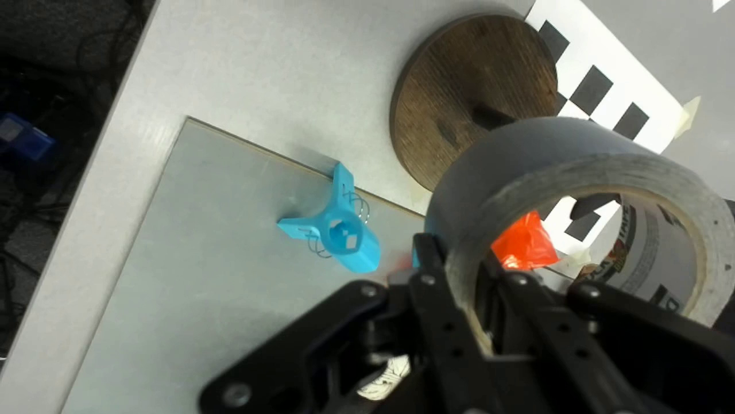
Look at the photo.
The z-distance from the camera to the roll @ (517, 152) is 140 mm.
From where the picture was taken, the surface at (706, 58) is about 487 mm away.
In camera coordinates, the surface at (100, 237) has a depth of 345 mm.
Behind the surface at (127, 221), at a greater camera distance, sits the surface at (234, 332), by 86 mm.
